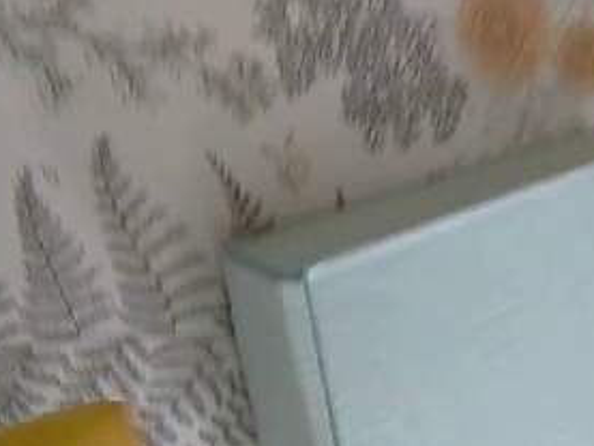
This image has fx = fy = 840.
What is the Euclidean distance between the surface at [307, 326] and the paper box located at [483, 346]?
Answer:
57 millimeters
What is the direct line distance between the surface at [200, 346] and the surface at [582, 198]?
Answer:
120 millimeters
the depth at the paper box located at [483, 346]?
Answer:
236 millimeters
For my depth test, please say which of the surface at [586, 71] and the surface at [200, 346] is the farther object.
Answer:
The surface at [586, 71]
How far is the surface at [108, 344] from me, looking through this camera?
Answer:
230 millimeters
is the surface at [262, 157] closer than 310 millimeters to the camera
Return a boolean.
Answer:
True
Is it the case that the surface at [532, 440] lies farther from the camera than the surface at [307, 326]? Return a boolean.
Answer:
True
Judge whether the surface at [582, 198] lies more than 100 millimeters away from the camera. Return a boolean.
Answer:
True
